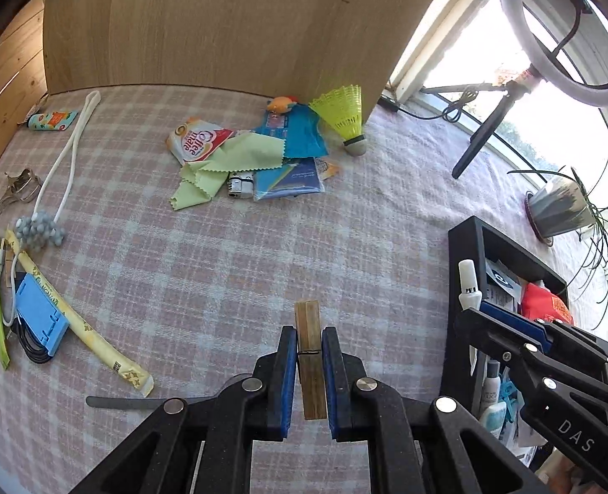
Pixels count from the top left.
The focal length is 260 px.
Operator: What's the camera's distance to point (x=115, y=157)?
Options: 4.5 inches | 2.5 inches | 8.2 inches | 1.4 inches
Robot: 8.2 inches
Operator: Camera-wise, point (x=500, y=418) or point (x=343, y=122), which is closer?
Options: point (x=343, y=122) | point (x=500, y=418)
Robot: point (x=500, y=418)
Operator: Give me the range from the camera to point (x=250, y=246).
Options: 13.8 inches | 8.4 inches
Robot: 8.4 inches
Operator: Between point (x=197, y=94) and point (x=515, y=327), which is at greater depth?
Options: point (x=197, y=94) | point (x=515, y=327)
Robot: point (x=197, y=94)
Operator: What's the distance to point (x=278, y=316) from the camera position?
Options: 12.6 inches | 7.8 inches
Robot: 7.8 inches
